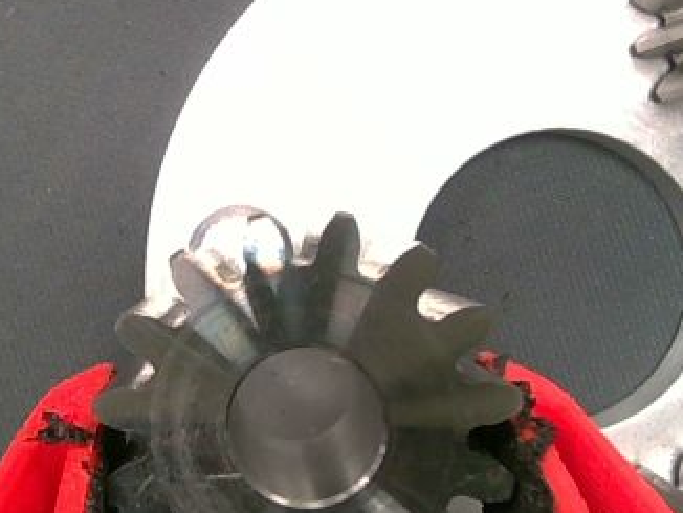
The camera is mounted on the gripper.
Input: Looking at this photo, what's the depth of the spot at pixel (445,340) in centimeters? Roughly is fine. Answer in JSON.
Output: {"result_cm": 8}
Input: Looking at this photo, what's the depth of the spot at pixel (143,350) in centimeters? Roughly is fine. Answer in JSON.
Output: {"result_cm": 8}
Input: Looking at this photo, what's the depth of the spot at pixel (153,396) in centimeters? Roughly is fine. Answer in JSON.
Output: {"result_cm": 8}
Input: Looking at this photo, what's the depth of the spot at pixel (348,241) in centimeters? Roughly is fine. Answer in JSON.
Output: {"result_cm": 8}
